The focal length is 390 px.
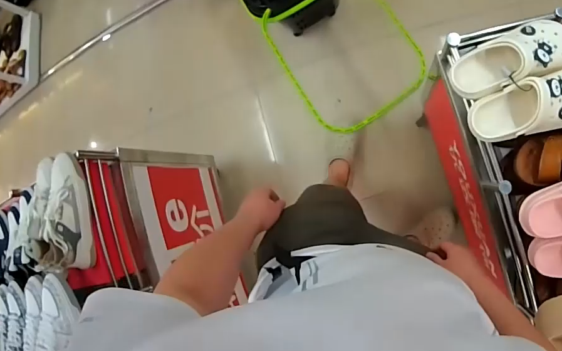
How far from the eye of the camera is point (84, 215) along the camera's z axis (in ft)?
2.784

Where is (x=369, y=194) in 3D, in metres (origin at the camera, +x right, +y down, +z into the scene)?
(0.351, 0.075, 1.500)

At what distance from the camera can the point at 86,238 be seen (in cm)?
84.3

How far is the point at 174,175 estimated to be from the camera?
1.239 metres

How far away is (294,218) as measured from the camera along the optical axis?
731 millimetres

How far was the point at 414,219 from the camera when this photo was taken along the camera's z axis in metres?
1.419

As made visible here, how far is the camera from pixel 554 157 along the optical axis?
1.799 feet

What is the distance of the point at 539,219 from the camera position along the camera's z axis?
0.541 meters

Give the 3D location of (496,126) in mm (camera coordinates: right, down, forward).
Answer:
(368, -83, 581)

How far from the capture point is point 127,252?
95.7 centimetres

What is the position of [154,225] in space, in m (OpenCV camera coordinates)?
(-0.373, 0.142, 1.064)

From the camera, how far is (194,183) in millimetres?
1383
